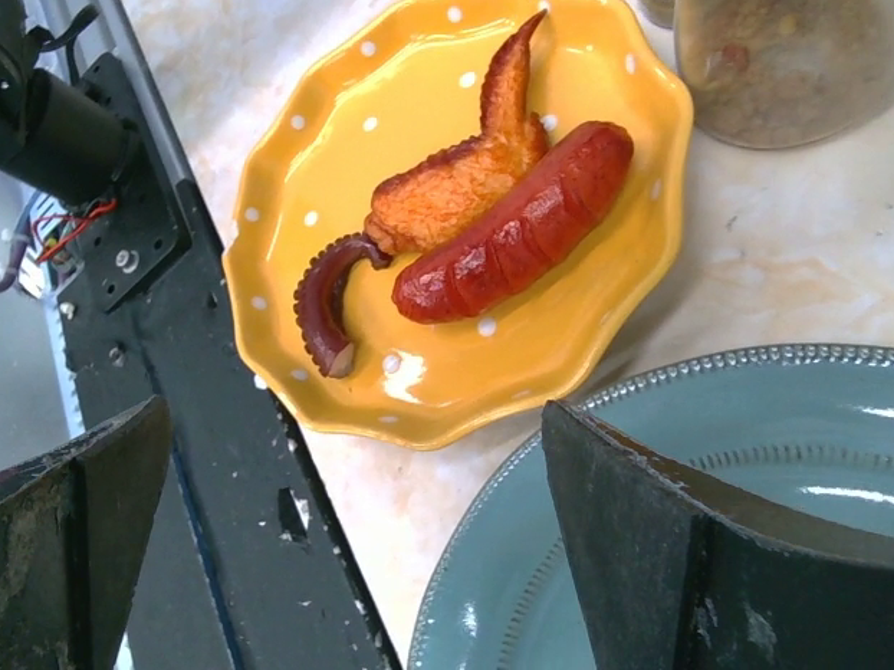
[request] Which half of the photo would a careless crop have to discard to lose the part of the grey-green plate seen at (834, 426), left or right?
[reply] right
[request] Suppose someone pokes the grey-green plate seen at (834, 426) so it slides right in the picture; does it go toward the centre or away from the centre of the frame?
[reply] away from the centre
